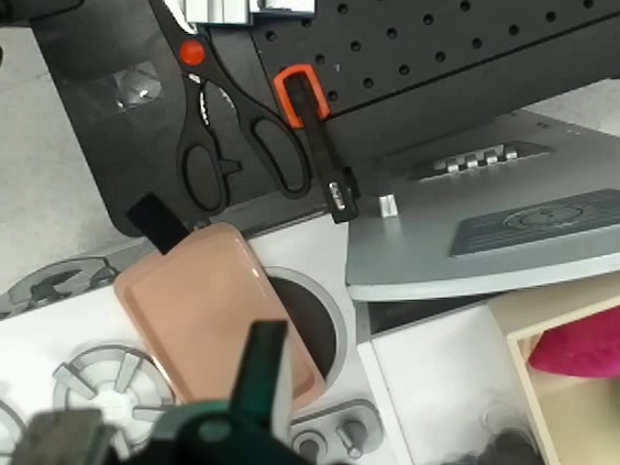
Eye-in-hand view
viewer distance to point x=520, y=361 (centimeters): 40
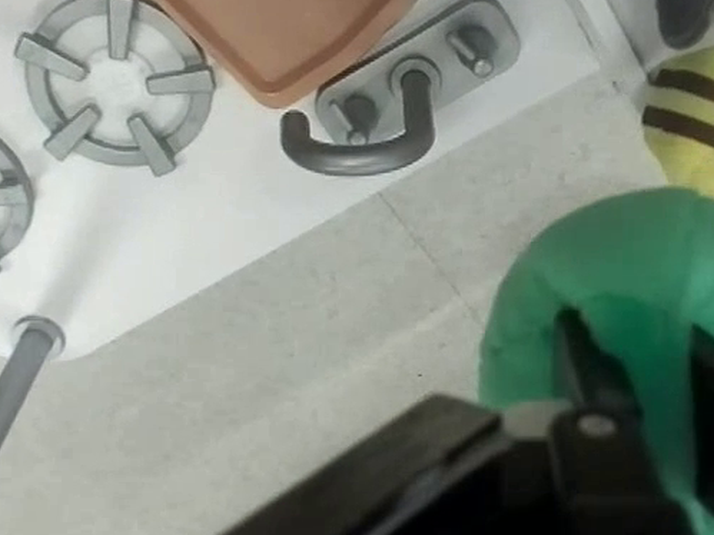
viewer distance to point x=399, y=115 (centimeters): 77
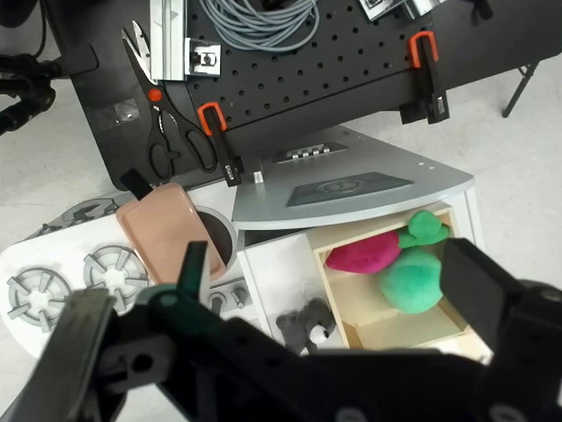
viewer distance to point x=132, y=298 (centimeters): 89
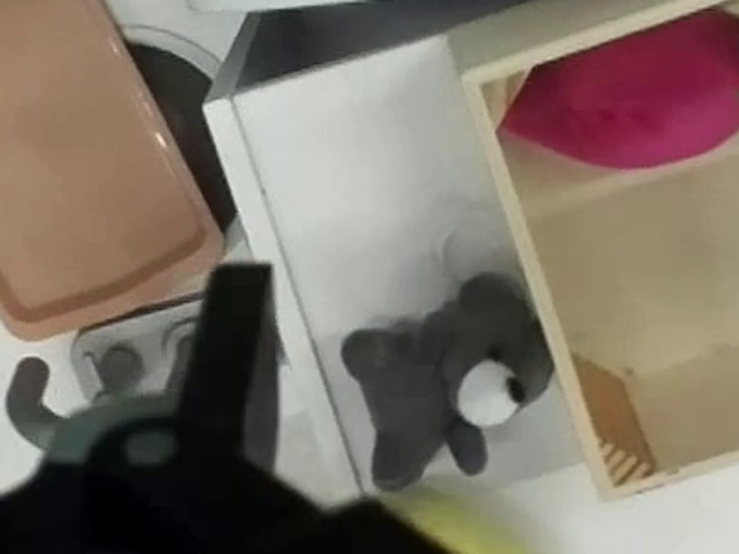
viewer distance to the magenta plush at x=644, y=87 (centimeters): 36
